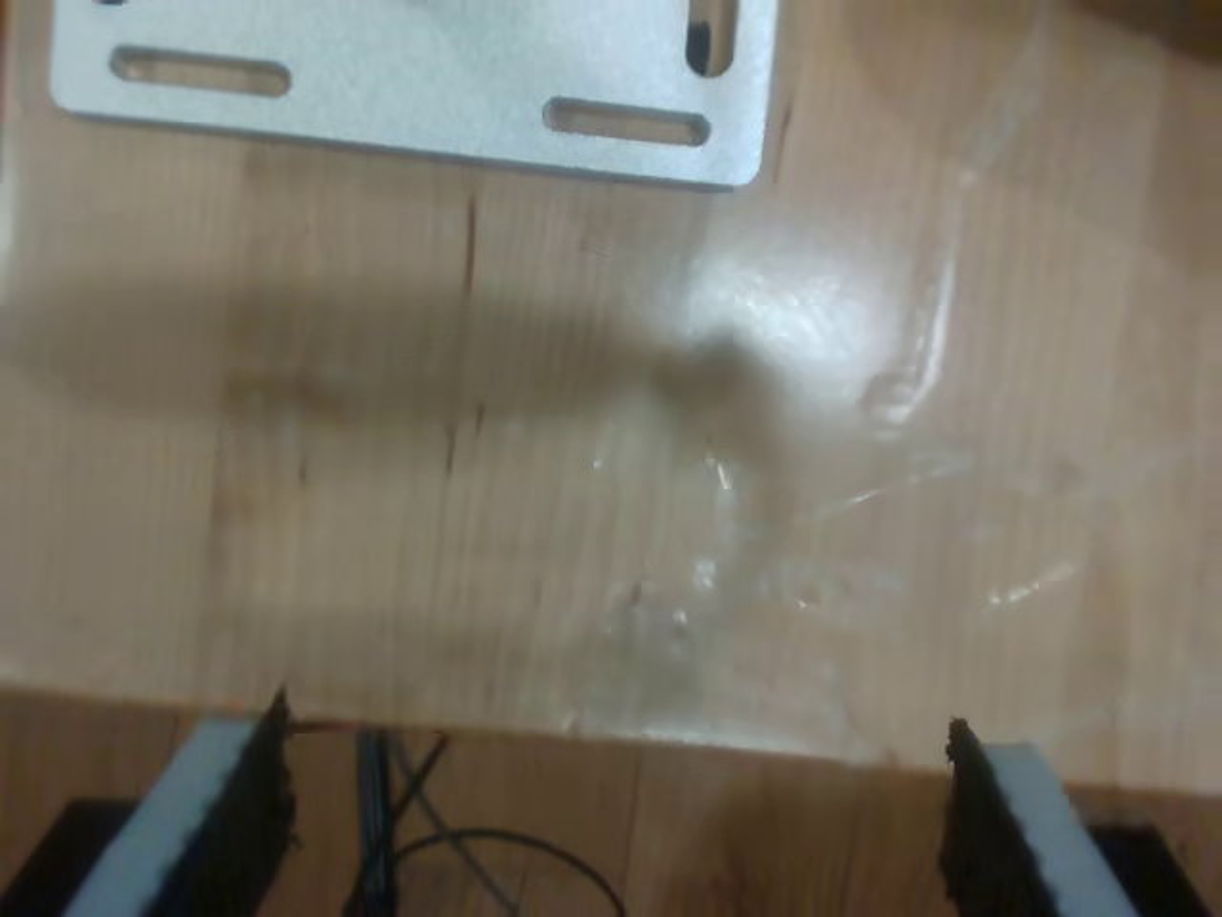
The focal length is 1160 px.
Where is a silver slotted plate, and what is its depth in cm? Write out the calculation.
Location: (443, 77)
Edge pixels: (54, 92), (766, 92)
Size in the image = 766 − 54 = 712 px
Real size ≈ 13.1 cm
Depth = focal length × real size ÷ size in the image = 1160 × 13.1 ÷ 712 = 21.3 cm
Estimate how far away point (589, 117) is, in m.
0.224
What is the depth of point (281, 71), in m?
0.217
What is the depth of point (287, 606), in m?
0.228
